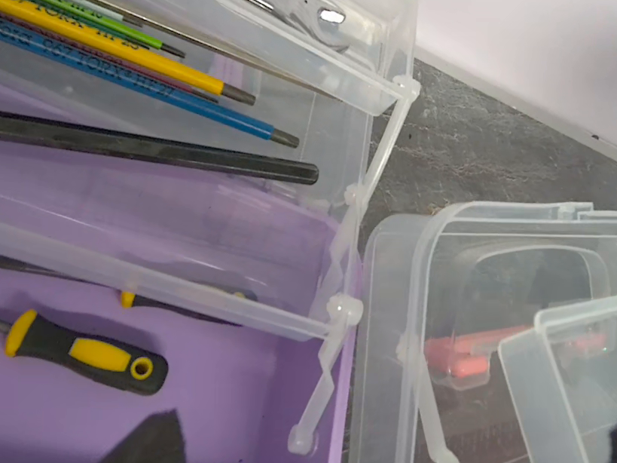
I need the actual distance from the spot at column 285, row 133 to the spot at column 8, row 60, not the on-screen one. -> 104 mm
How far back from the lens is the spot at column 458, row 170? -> 392 mm
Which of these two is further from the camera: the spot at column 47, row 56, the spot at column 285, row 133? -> the spot at column 285, row 133
